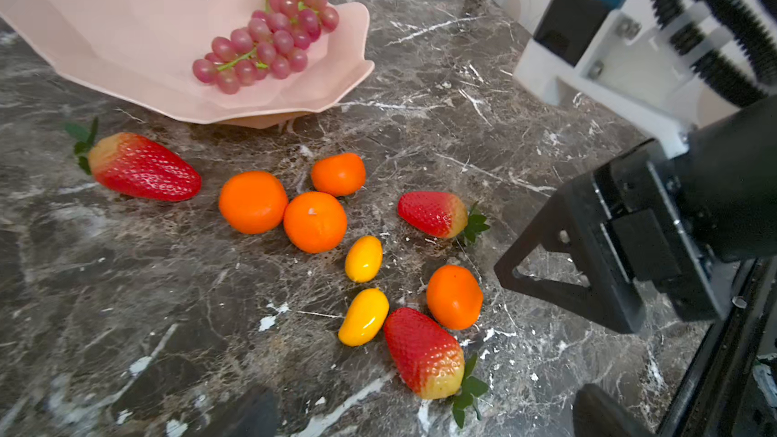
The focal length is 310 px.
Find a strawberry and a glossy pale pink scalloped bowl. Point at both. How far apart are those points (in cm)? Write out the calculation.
Strawberry: pixel (434, 212), depth ≈ 25.2 cm
Glossy pale pink scalloped bowl: pixel (121, 20), depth ≈ 25.7 cm
Offset across the image ≈ 30.3 cm
Depth offset = 25.7 - 25.2 = 0.5 cm
Distance = sqrt(offset across the image^2 + depth offset^2) = sqrt(30.3^2 + 0.5^2) = 30.3 cm
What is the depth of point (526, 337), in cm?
25.0
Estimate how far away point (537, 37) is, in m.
0.155
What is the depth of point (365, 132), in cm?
31.7
